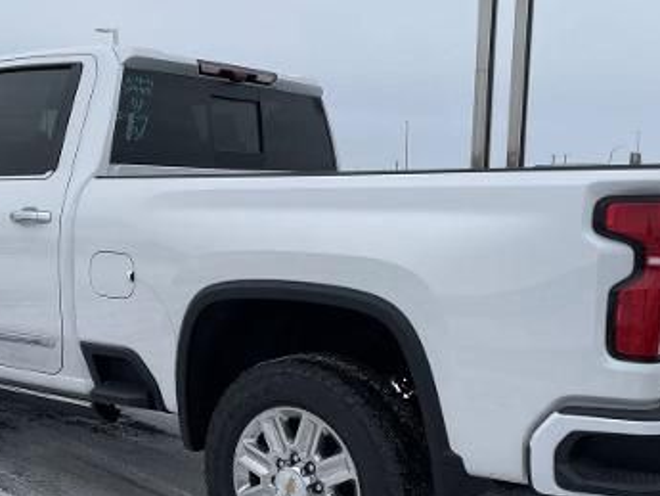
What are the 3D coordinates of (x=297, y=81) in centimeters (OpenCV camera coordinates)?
(-17, -85, 497)

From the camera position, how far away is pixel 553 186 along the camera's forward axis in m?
2.52

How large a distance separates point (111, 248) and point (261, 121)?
1.45 m

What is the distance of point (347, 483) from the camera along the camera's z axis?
3026mm

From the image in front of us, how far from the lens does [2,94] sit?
4.27 m

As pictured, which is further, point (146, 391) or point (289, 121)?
point (289, 121)

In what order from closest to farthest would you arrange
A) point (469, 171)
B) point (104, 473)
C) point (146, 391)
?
point (469, 171) → point (146, 391) → point (104, 473)

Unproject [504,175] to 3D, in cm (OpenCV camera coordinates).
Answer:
(47, -20, 264)

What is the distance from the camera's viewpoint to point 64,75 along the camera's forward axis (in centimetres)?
406

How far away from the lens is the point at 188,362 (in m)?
3.35

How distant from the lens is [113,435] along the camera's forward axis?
5.15 m

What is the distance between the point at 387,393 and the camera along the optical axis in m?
2.98

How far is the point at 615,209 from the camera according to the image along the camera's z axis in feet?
8.12

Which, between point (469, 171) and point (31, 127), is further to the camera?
point (31, 127)

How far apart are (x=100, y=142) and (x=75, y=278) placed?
565 mm

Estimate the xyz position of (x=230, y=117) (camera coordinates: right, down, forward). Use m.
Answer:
(-0.47, -0.61, 4.52)

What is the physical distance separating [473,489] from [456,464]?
0.13 m

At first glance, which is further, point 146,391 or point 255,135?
point 255,135

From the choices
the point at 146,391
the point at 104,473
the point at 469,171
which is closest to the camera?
the point at 469,171

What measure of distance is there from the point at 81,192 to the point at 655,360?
86.7 inches

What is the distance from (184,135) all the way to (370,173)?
1533 mm

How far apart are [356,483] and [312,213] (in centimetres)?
85

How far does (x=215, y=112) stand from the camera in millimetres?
4419
